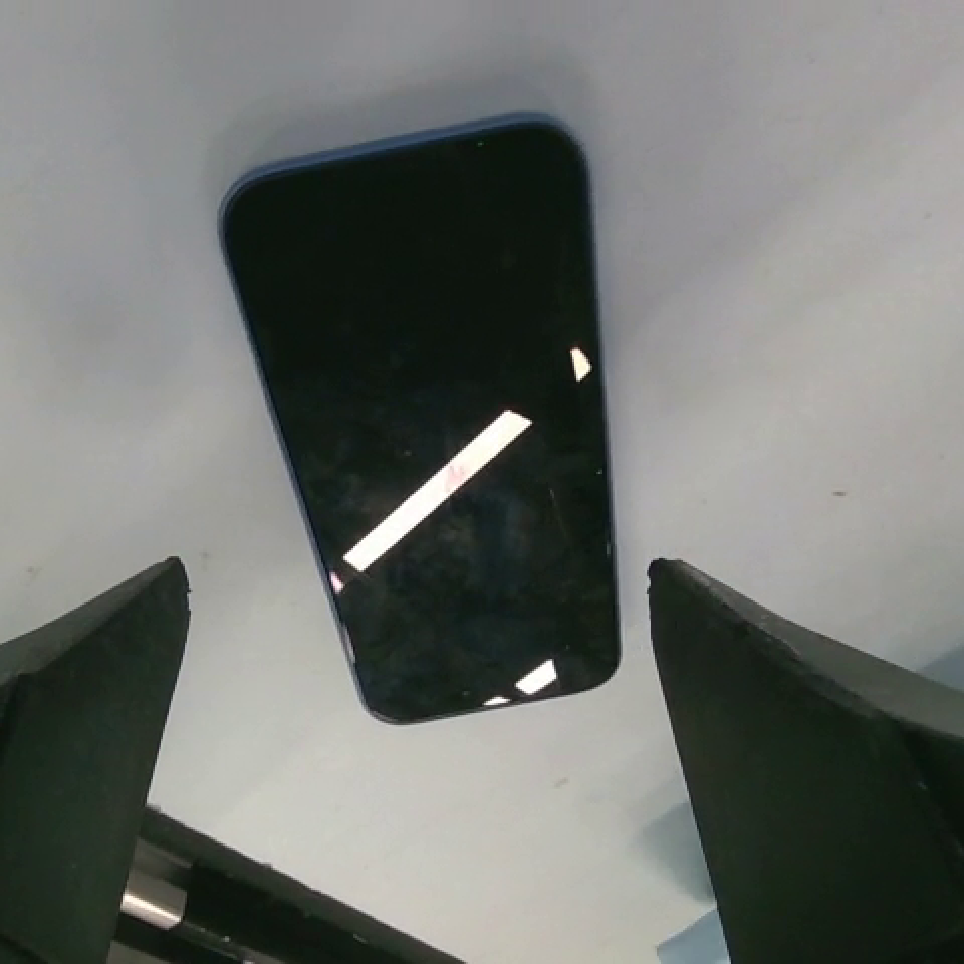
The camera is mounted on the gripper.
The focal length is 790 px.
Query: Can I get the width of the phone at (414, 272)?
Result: 2.7 in
